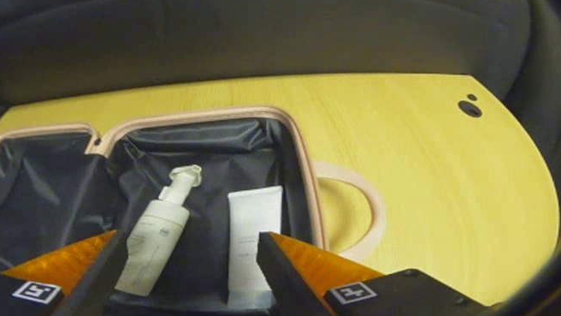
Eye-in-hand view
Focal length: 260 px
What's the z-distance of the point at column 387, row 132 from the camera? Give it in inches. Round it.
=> 15 inches
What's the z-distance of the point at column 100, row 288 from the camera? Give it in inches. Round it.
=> 3 inches
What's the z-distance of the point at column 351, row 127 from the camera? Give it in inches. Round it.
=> 15 inches
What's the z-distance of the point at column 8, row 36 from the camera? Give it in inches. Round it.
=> 7 inches
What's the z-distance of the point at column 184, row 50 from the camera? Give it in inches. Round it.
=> 14 inches
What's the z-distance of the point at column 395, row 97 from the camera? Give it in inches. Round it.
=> 18 inches
